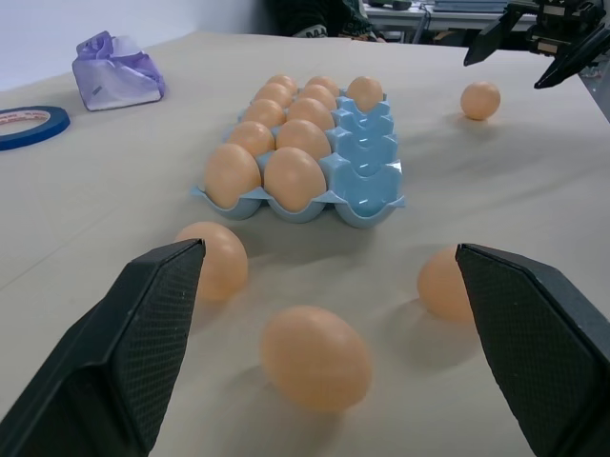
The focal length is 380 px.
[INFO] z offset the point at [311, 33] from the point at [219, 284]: 31.4 inches.
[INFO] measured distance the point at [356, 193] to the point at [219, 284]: 4.6 inches.
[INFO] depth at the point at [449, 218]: 10.2 inches.
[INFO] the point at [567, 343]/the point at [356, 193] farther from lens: The point at [356, 193].
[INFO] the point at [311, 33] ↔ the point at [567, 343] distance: 42.4 inches.
